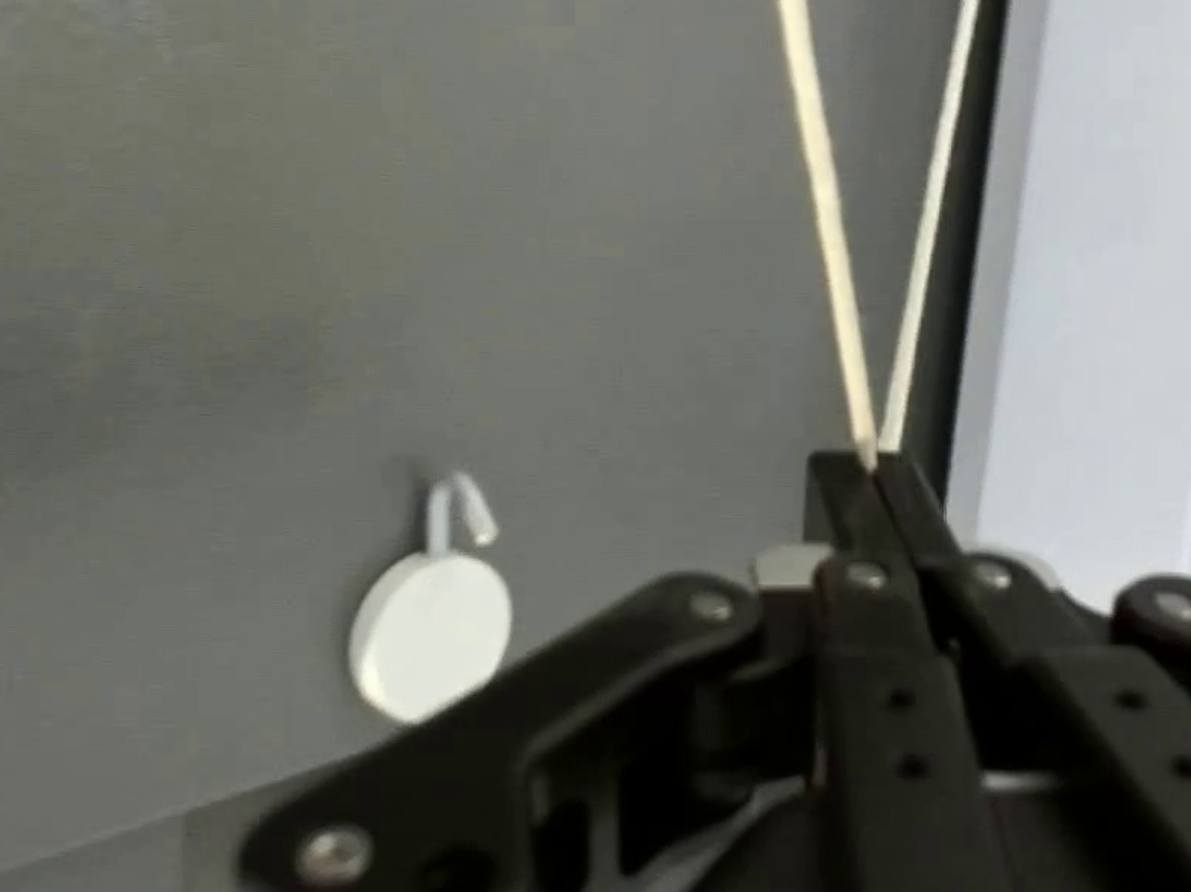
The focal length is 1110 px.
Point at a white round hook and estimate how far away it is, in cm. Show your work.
Location: (431, 637)
Opposite edges: (384, 714), (495, 524)
Size in pixels = sqrt((495 - 384)^2 + (714 - 524)^2) = 220 px
True size: about 4.2 cm
Depth = focal length * true size / size in pixels = 1110 * 4.2 / 220 = 21.2 cm
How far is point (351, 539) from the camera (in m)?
0.209
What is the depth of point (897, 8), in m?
0.303
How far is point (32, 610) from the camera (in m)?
0.172
